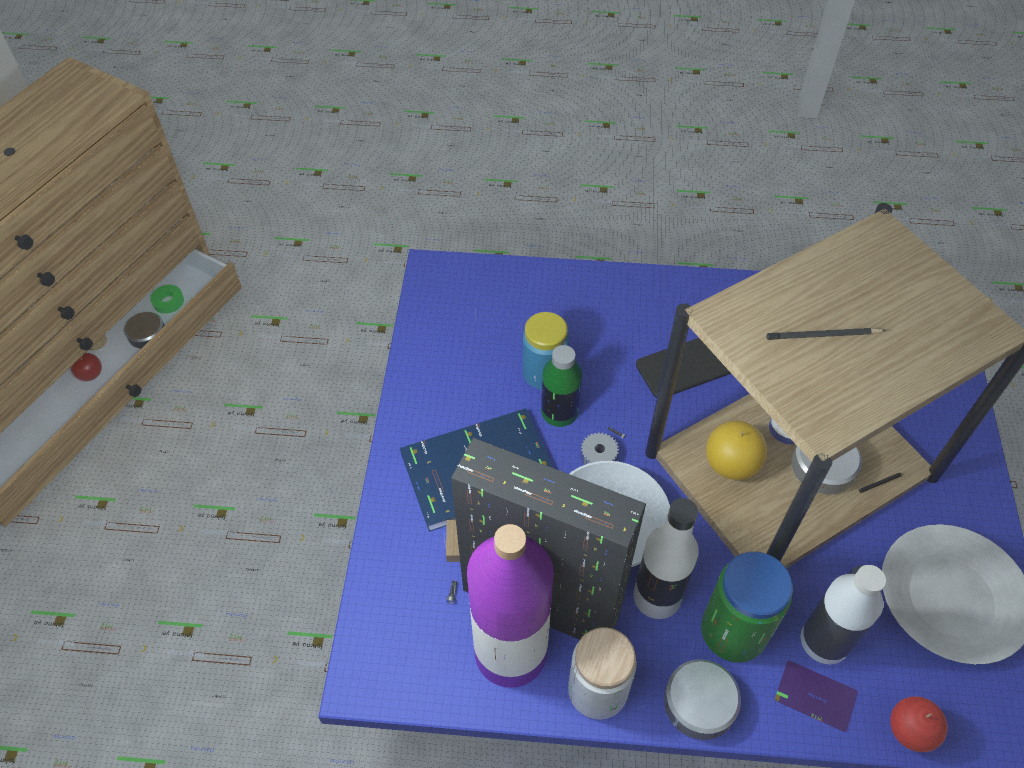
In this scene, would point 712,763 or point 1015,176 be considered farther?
point 1015,176

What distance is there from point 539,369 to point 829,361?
1.422 feet

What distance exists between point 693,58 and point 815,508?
188.1 centimetres

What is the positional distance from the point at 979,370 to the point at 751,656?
416 mm

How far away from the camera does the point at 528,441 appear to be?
1331mm

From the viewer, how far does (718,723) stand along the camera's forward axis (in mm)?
1098

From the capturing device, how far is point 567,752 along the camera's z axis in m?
1.703

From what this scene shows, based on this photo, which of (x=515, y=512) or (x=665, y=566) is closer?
(x=515, y=512)

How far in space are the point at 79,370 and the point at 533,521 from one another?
1.465 metres

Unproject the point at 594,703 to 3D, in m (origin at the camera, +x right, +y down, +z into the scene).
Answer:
(0.092, 0.355, 1.084)

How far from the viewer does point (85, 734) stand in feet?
5.647

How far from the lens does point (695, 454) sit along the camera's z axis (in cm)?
132.0

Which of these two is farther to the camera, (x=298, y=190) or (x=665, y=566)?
(x=298, y=190)

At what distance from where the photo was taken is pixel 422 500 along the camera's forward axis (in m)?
1.279

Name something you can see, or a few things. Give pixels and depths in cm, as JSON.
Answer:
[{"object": "plate", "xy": [956, 593], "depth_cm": 121.9}, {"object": "bottle", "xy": [844, 615], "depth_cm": 106.7}]

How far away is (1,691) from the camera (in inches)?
69.48

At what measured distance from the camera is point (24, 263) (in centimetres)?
181.5

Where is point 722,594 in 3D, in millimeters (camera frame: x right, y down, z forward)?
(234, 234, 1083)
